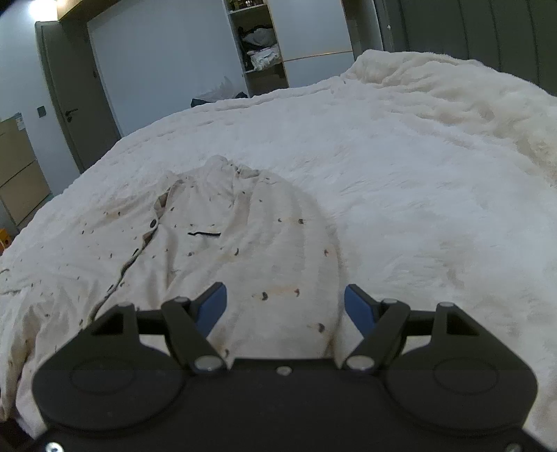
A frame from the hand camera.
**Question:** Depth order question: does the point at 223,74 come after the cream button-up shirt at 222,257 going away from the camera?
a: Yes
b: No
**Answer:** a: Yes

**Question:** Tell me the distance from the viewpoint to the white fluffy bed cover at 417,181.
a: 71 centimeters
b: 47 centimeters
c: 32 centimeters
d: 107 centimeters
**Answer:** c: 32 centimeters

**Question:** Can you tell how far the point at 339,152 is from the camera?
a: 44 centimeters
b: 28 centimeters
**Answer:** a: 44 centimeters

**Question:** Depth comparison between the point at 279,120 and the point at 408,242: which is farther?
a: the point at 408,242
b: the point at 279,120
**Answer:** b: the point at 279,120

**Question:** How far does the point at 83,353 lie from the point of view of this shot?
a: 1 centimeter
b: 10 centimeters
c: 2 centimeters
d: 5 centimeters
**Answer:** d: 5 centimeters

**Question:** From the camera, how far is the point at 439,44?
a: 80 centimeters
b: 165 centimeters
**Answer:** a: 80 centimeters

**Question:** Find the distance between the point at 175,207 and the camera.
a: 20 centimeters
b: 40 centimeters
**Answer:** b: 40 centimeters

